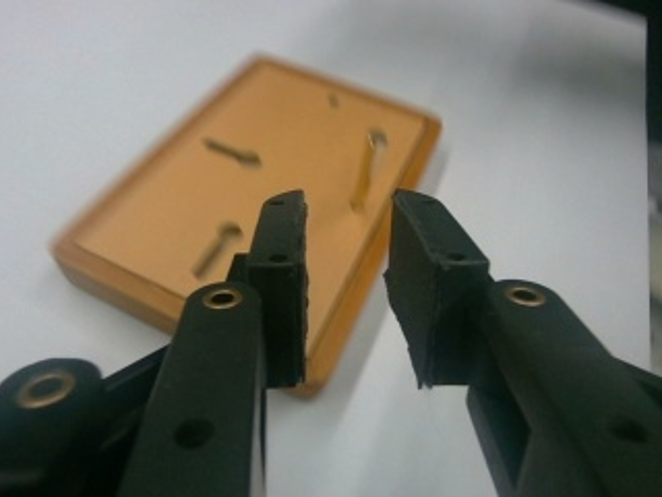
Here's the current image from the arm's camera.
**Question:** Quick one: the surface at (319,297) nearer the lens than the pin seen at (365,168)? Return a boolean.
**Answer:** true

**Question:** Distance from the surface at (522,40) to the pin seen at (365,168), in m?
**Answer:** 0.30

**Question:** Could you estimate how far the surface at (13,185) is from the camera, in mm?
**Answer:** 232

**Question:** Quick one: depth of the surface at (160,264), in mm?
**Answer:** 187

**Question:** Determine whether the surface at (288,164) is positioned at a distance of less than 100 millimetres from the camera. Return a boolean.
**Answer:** false

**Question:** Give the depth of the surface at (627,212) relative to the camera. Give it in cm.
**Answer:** 28

